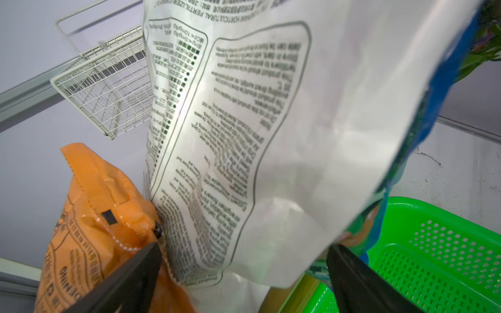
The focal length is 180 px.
Relative to my fingertips, how far to the side is the orange bag at pixel [100, 217], in mm? Tell me briefly. 81 millimetres left.
Report the depth value at the orange bag at pixel [100, 217]. Give it in mm. Tell me briefly. Looks like 97 millimetres.
Gripper vs the orange bag at pixel [100, 217] in the camera picture: move up or move down to point straight at it? Tell me briefly. It has to go up to point at the orange bag at pixel [100, 217].
